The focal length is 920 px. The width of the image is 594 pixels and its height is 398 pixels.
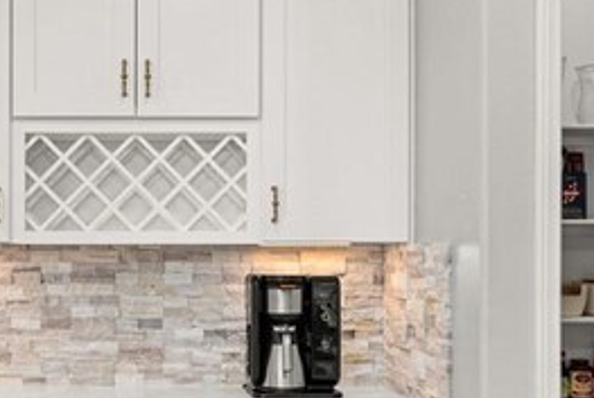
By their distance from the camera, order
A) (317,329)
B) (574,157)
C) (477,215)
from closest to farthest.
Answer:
(477,215) → (317,329) → (574,157)

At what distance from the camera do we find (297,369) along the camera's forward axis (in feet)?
9.62

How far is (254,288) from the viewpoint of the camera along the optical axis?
2960 mm

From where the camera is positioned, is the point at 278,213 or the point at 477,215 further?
the point at 278,213

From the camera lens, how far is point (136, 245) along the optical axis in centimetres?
295

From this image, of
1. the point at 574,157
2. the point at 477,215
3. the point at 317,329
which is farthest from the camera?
the point at 574,157

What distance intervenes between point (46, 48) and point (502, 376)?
1634 mm

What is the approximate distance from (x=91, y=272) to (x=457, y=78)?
135 cm

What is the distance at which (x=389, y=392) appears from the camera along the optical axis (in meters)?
3.12

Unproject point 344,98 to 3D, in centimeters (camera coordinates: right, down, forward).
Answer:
(14, -31, 300)

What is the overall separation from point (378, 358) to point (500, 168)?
41.7 inches

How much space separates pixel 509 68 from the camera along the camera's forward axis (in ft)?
8.16

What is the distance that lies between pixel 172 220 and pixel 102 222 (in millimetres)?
223

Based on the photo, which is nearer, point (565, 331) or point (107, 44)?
point (107, 44)

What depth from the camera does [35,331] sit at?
306 cm

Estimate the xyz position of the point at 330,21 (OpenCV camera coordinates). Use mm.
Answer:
(94, -549, 3003)

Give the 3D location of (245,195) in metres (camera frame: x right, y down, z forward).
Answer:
(-0.17, -0.01, 2.94)

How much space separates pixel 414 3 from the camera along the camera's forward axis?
3051 millimetres

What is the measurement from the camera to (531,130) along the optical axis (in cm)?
248

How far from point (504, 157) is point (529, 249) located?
24 centimetres

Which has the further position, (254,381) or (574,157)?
(574,157)

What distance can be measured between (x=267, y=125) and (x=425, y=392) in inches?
37.2

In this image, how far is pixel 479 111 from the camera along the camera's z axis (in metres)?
2.48
